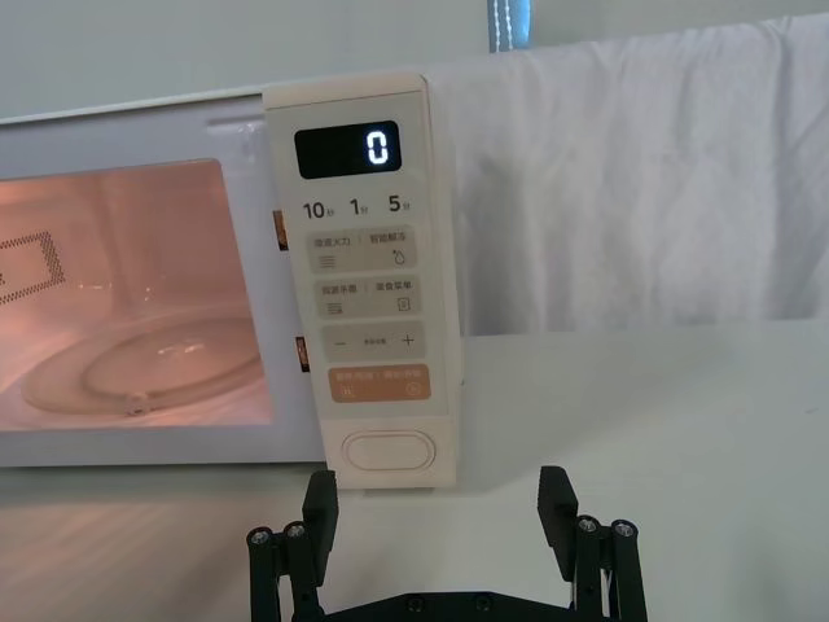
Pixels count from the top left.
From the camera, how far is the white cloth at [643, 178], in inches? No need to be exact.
About 23 in.

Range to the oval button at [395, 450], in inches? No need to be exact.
It's roughly 12 in from the lens.

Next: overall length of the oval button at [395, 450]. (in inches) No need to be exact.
It's about 2 in long.

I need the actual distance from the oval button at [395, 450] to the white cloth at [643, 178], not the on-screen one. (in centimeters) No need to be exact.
46 cm or so.

